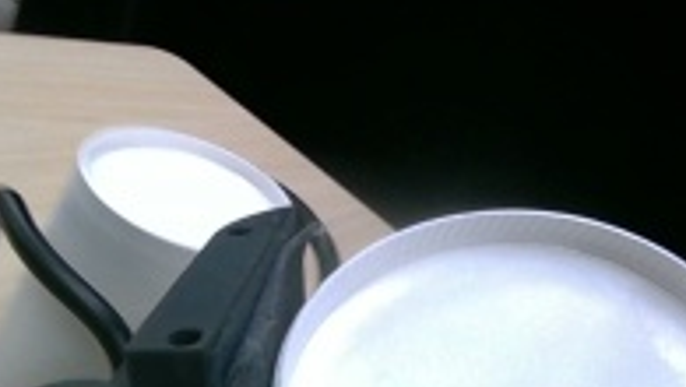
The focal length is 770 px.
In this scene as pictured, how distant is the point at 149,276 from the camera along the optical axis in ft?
0.568

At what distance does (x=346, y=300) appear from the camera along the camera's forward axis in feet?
0.300

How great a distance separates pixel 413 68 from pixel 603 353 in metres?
1.148

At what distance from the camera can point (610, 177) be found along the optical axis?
104.3cm

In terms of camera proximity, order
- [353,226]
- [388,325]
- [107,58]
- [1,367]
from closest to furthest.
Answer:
[388,325] → [1,367] → [353,226] → [107,58]

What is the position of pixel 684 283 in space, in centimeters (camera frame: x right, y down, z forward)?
(4.0, 1.1, 8.5)

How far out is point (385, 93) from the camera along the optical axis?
48.90 inches

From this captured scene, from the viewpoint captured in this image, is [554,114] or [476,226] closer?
[476,226]

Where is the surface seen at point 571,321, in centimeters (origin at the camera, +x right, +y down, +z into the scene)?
(2.7, 1.5, 8.6)

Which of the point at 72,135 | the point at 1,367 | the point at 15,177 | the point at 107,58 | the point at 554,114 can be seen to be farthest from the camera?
the point at 554,114

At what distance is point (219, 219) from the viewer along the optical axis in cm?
18.9

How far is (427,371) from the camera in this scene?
84 millimetres

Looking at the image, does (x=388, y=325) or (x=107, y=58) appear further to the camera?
(x=107, y=58)

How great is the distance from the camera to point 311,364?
86 mm

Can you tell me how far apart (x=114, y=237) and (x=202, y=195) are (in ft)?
0.094

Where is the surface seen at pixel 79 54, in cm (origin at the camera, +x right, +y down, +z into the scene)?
(-19.3, -10.3, 59.8)

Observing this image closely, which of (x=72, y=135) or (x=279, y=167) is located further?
(x=279, y=167)

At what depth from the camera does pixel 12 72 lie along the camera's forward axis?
1.731 feet

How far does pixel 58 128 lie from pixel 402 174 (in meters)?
0.793

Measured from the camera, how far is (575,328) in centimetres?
8.5

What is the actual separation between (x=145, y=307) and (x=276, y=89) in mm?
1218

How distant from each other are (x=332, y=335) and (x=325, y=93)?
1235mm
